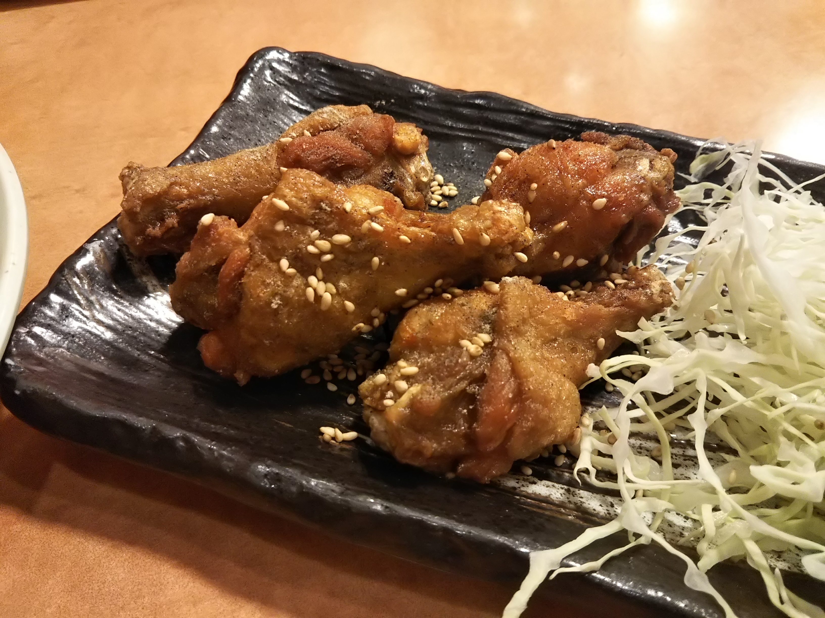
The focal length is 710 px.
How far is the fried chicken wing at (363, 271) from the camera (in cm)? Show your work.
Opposite edges: (199, 348), (517, 203)
Real span: about 8.8 cm
Span in the image = sqrt((517 - 199)^2 + (348 - 203)^2) = 349 px
Depth = focal length * real span / span in the image = 710 * 8.8 / 349 = 17.9 cm
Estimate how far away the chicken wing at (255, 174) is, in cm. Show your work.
Opposite edges: (121, 204), (428, 148)
Real span: about 9.0 cm
Span in the image = sqrt((428 - 121)^2 + (204 - 148)^2) = 312 px
Depth = focal length * real span / span in the image = 710 * 9.0 / 312 = 20.5 cm
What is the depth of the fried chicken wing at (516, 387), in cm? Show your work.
Opposite edges: (359, 393), (672, 302)
Real span: about 7.7 cm
Span in the image = sqrt((672 - 359)^2 + (393 - 302)^2) = 326 px
Depth = focal length * real span / span in the image = 710 * 7.7 / 326 = 16.8 cm
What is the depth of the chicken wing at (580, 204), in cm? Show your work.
Opposite edges: (482, 199), (678, 199)
Real span: about 5.5 cm
Span in the image = 678 - 482 = 196 px
Depth = focal length * real span / span in the image = 710 * 5.5 / 196 = 19.9 cm
